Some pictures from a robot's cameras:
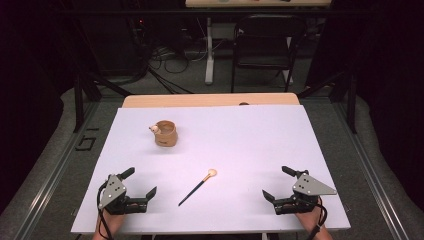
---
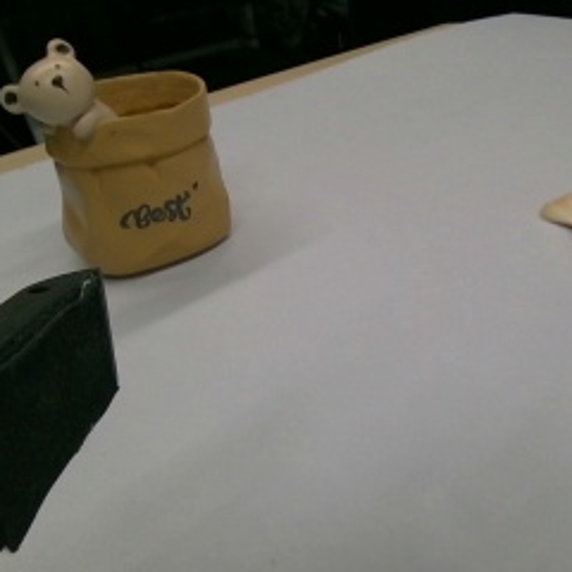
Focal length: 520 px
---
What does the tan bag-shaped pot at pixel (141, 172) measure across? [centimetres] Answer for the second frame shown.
Approx. 6.9 cm
